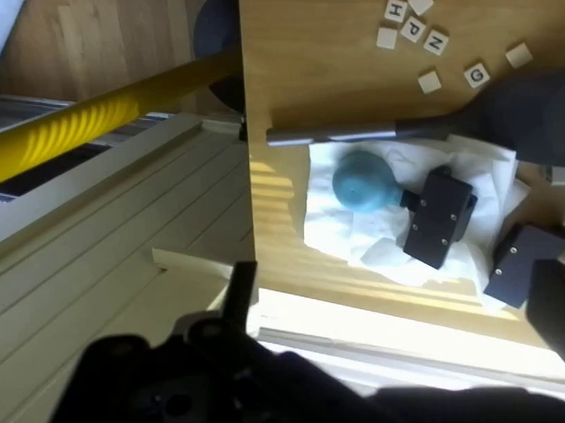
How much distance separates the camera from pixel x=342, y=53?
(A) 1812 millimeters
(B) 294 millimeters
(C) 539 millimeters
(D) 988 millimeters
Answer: (C)
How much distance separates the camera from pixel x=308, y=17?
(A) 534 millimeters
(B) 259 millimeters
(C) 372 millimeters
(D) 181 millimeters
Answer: (A)
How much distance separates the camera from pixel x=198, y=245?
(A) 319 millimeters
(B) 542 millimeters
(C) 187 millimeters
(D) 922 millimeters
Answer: (D)
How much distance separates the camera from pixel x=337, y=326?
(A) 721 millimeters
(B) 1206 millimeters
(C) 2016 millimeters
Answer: (A)
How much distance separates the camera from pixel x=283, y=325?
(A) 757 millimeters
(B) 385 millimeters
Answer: (A)
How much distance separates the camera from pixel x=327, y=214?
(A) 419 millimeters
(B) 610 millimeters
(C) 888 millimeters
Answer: (B)
